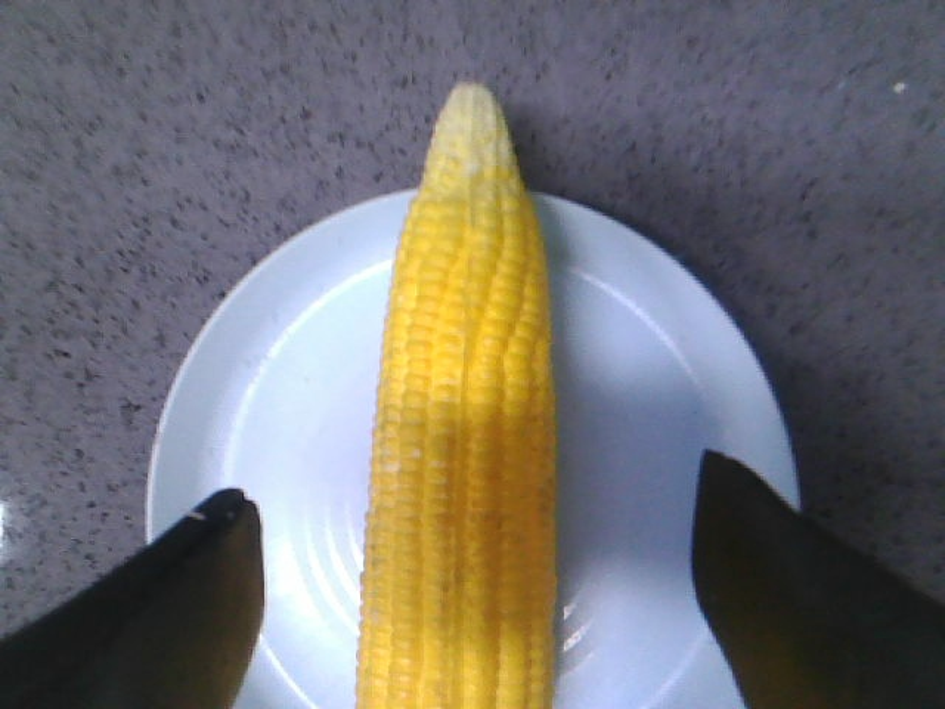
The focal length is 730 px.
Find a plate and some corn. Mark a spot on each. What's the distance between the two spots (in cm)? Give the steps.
Plate: at (267, 417), depth ≈ 23.2 cm
Corn: at (458, 582), depth ≈ 17.0 cm
Offset in the image plane ≈ 6.9 cm
Depth offset = 23.2 - 17.0 = 6.2 cm
Distance = √(offset in the image plane² + depth offset²) = √(6.9² + 6.2²) = 9.3 cm
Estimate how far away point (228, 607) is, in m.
0.10
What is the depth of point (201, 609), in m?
0.09
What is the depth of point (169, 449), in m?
0.22
